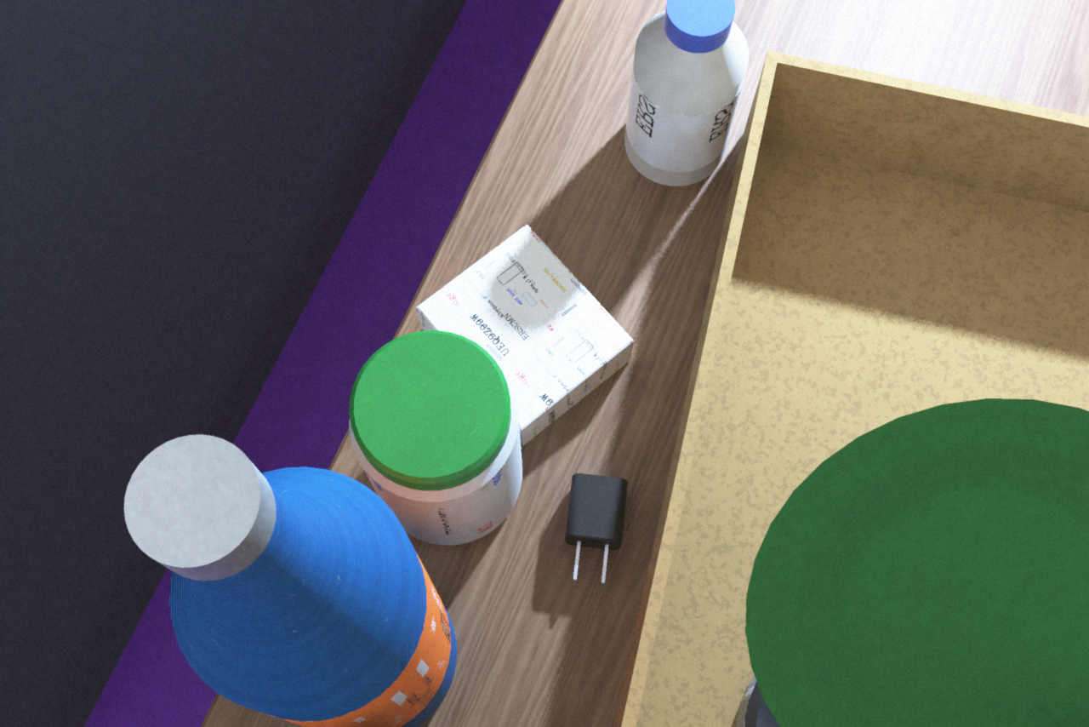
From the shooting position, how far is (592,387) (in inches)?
23.32

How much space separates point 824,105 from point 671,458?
18.6 cm

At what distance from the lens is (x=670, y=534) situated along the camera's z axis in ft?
1.633

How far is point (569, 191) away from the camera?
2.079ft

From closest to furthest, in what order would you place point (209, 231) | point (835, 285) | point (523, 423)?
point (523, 423) < point (835, 285) < point (209, 231)

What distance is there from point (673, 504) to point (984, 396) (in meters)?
0.188

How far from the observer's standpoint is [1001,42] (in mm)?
663

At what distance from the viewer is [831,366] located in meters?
0.598

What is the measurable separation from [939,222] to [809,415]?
126mm

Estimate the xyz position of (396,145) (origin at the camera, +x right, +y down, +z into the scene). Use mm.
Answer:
(-181, -267, 1507)

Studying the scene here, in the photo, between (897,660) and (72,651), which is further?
(72,651)

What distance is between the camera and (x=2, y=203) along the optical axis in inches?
31.70

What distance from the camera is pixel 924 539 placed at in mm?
472

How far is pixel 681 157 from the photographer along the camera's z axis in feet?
1.987

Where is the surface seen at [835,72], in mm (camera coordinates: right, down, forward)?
(135, -135, 570)

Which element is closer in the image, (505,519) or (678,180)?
(505,519)

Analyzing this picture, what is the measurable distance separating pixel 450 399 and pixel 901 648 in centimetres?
20.3

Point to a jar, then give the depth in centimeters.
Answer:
(438,435), 47.3 centimeters
